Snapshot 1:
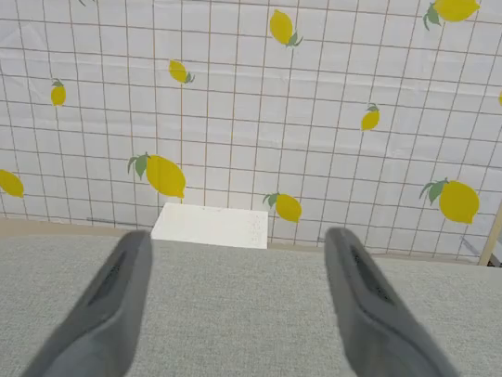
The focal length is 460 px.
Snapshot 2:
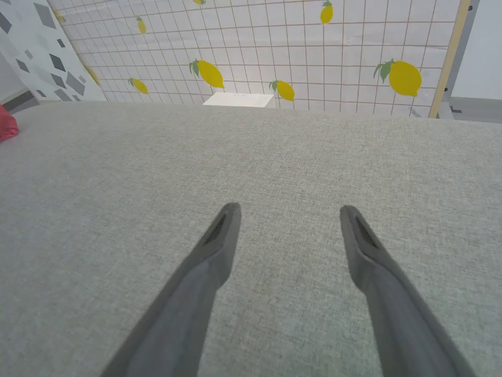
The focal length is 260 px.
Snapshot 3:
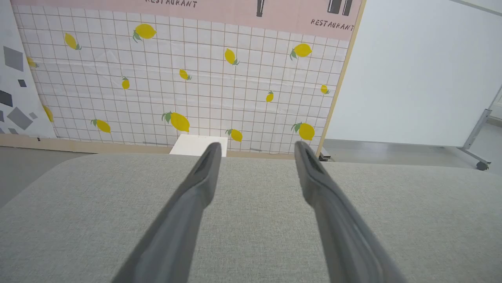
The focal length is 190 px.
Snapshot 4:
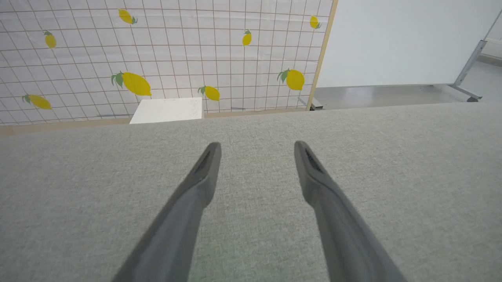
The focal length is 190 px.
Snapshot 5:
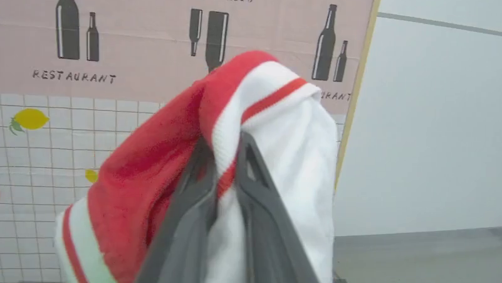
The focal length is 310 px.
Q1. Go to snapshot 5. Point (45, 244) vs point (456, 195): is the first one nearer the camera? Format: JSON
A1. {"result": true}

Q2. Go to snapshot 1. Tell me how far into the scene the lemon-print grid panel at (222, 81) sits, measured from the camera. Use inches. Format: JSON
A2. {"result_in": 33.1}

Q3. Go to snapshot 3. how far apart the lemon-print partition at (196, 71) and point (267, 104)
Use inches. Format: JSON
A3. {"result_in": 13.1}

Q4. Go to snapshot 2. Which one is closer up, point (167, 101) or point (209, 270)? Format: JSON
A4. {"result": "point (209, 270)"}

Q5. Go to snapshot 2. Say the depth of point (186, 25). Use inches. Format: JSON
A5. {"result_in": 31.0}

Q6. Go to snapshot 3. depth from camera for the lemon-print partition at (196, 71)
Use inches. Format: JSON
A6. {"result_in": 30.1}

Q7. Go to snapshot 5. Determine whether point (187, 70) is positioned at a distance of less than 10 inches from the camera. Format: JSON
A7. {"result": false}

